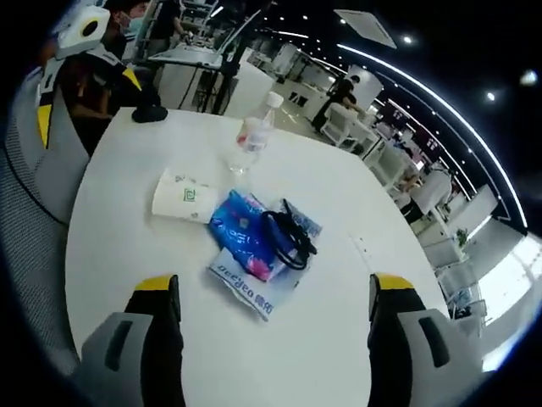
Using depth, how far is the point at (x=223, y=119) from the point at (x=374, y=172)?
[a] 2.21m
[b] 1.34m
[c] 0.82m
[a]
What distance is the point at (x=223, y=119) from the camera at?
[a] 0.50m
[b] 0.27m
[a]
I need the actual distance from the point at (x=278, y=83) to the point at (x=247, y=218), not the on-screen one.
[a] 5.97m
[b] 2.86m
[a]
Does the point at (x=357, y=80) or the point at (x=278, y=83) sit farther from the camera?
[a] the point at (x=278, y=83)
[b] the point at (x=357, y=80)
[a]
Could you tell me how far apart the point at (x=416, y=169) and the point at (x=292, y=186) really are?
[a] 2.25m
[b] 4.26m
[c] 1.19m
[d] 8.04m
[a]
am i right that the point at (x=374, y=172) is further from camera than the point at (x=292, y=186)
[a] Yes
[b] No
[a]
